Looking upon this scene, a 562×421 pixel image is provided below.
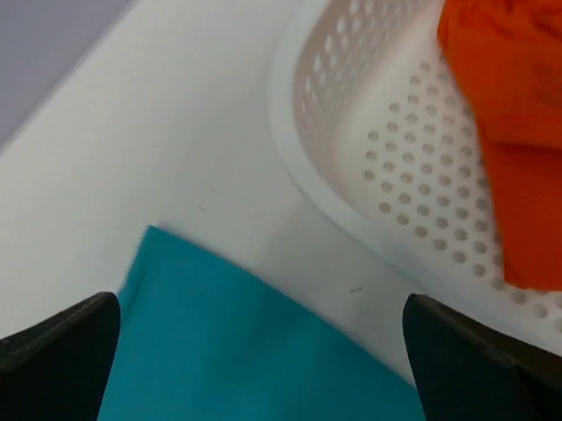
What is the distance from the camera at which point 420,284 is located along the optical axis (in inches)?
7.36

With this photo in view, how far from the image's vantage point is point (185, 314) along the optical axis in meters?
0.27

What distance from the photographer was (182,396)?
0.26 m

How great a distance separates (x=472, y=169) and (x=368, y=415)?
14.8 cm

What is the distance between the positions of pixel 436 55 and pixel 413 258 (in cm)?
15.7

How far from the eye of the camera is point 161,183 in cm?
29.8

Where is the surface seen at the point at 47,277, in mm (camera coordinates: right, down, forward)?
(-147, 42, 290)

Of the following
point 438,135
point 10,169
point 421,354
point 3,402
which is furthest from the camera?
point 10,169

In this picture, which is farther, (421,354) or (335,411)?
(335,411)

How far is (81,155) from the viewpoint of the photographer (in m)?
0.31

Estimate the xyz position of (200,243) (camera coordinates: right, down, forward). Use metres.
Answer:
(-0.049, 0.020, 0.284)

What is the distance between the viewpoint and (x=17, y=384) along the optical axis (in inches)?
3.38

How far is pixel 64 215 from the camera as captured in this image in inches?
11.80

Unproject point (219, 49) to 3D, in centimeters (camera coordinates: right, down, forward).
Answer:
(-4.1, -10.6, 31.9)

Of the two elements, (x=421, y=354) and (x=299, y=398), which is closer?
(x=421, y=354)

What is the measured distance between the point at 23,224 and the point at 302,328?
0.19 meters

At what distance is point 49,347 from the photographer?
0.10 metres

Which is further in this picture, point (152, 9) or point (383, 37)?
point (152, 9)

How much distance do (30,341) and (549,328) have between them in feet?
0.81

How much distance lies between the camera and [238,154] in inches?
11.70

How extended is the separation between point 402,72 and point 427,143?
4.8 cm

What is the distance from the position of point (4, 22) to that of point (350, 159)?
214mm

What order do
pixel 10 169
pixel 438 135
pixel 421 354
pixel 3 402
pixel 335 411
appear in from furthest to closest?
pixel 10 169, pixel 438 135, pixel 335 411, pixel 421 354, pixel 3 402
